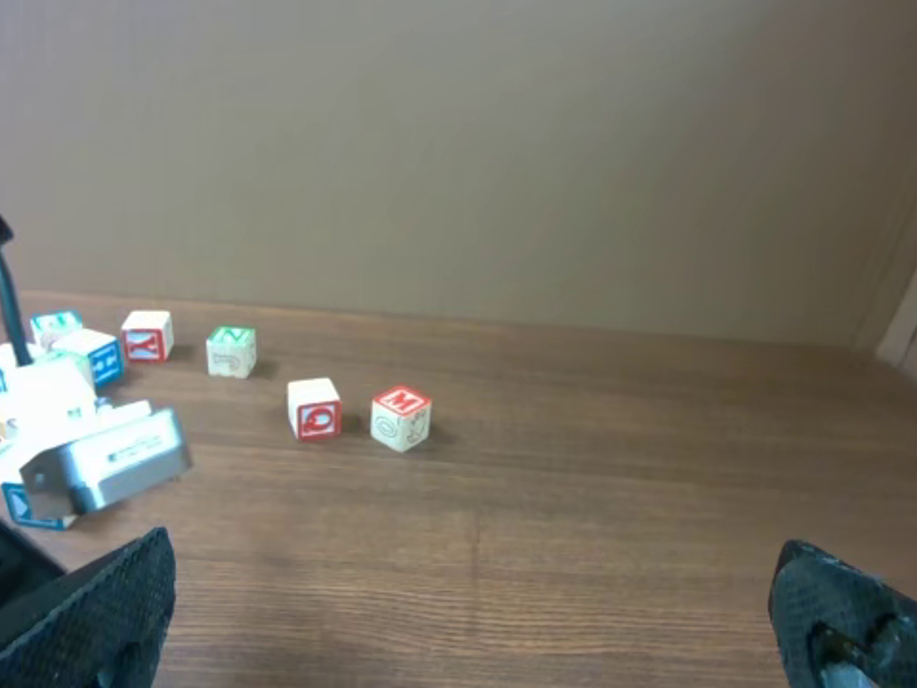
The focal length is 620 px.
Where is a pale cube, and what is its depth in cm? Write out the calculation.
Position in the image: (400, 417)
Opposite edges: (401, 387), (401, 450)
Size in pixels = 450 − 387 = 63 px
Actual size ≈ 4.4 cm
Distance from the camera = focal length × actual size ÷ size in pixels = 620 × 4.4 ÷ 63 = 43.3 cm
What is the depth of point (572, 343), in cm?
62.2
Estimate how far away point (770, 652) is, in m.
0.311
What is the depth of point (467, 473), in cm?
41.3
